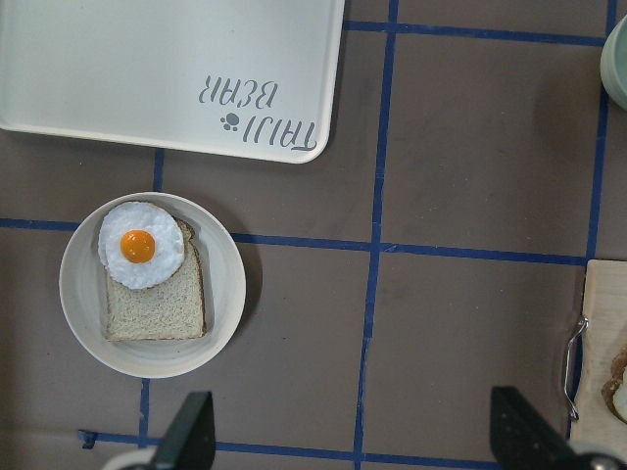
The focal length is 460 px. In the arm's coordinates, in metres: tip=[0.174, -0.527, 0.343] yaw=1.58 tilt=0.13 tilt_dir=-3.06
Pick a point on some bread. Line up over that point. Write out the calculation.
Bread: at (167, 310)
Spot straight below the gripper: (331, 292)
Offset right in the picture ≈ -0.177 m
Offset up in the picture ≈ -0.014 m
Picture right, in the arm's axes = (cos(yaw), sin(yaw)) = (cos(1.58), sin(1.58)) = (-0.009, 1.000)
Picture up, in the arm's axes = (-sin(yaw), cos(yaw)) = (-1.000, -0.009)
Move = offset right × picture right + offset up × picture up = -0.177 × (-0.009, 1.000) + (-0.014) × (-1.000, -0.009) = (0.016, -0.177) m
New position = tip + move = (0.174, -0.527) + (0.016, -0.177) = (0.190, -0.704) m
Length of the move = √(0.016² + (-0.177)²) = 0.178 m
Already lined up (within 0.02 m)? 0.178 ≥ 0.02, so no
